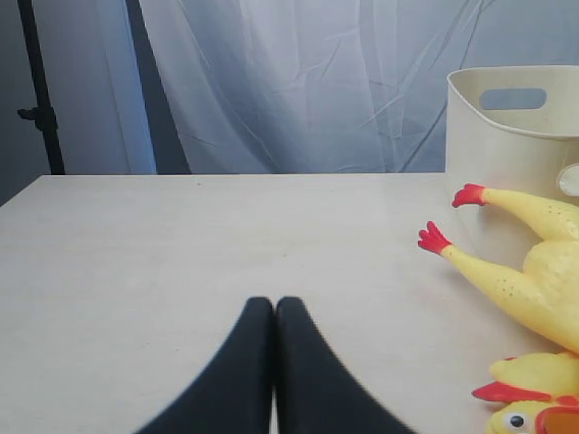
lateral delta fingertips to the red feet at (433, 241) Right: 14 cm
Is the chicken at (551, 297) on the left or right of the gripper as seen in the photo? Right
Distance from the jaw tips to the chicken at (551, 297) along the approach axis? 18 cm
